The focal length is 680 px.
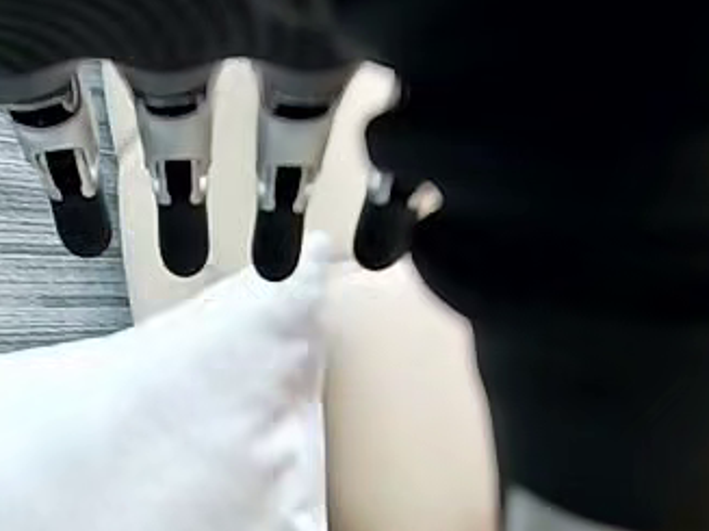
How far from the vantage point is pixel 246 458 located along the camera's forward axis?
375mm

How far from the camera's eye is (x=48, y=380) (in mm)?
445

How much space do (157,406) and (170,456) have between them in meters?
0.031

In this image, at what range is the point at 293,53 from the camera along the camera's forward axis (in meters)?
0.091

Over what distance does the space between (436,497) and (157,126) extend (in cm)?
34.9

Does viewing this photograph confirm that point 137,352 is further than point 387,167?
Yes

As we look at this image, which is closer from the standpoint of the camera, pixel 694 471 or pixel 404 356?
pixel 694 471

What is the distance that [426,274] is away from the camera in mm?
70

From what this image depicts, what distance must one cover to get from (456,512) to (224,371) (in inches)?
7.22

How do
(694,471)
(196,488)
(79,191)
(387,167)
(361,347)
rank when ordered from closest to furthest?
(694,471)
(387,167)
(79,191)
(196,488)
(361,347)

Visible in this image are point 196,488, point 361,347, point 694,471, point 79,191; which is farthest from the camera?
point 361,347

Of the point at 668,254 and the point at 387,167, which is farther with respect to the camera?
the point at 387,167

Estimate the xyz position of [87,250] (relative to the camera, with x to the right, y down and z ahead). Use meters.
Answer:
(-0.071, -0.004, 0.178)

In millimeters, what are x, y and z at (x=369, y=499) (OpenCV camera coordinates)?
(10, 149, 418)

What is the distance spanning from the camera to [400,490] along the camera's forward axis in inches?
16.64

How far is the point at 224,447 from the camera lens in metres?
0.374

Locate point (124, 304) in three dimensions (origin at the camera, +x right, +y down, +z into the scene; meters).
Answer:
(-0.247, 0.041, 0.713)

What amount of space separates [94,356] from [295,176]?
13.02 inches

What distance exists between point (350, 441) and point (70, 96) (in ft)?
1.108

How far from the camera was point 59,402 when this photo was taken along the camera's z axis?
0.422m

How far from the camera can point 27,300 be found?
647 mm

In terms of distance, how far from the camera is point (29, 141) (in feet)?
0.451

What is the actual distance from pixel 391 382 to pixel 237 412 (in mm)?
108
